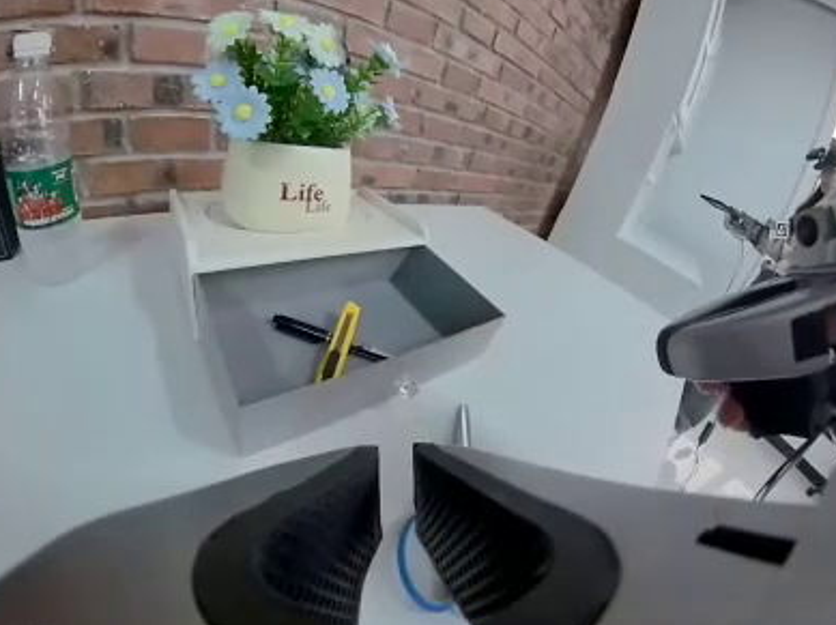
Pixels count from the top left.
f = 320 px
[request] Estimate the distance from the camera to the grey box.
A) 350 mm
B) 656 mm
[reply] A)
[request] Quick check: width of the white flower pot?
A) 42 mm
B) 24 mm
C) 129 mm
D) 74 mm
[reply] D)
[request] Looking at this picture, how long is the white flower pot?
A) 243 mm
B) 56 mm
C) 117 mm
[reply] C)
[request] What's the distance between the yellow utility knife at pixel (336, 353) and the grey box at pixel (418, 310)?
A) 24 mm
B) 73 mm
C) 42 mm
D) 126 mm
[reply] D)
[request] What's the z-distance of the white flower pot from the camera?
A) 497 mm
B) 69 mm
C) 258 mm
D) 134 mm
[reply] C)
